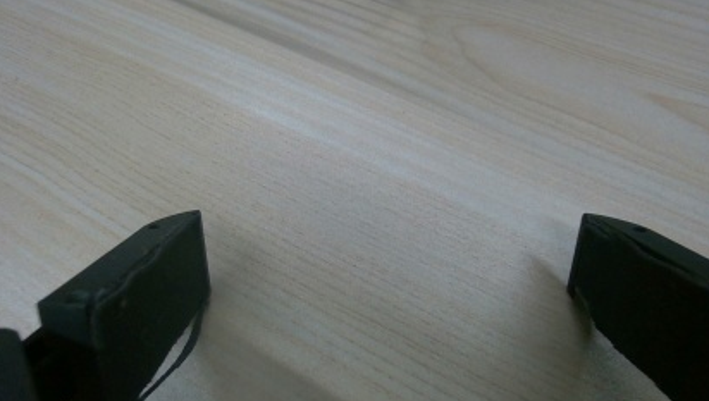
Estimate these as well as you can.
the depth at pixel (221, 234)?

0.104 m

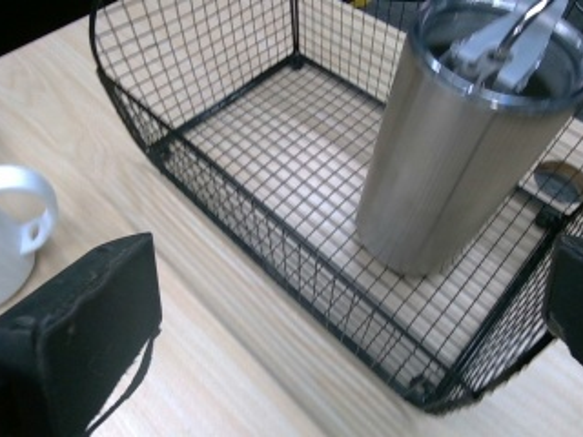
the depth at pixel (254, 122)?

0.394 m

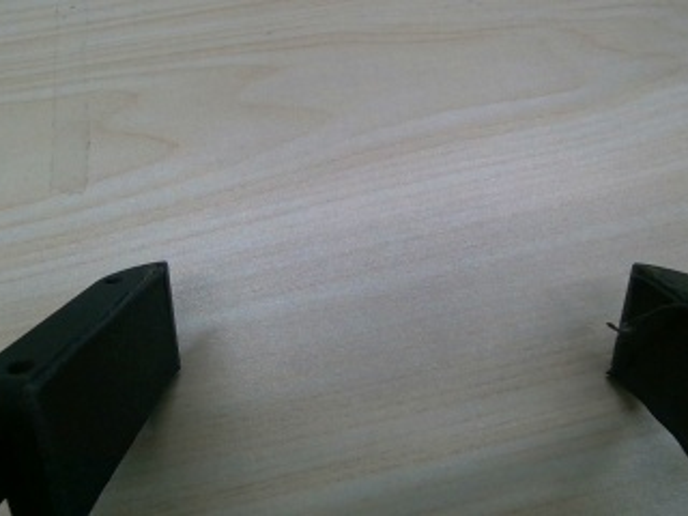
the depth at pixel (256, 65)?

0.140 m

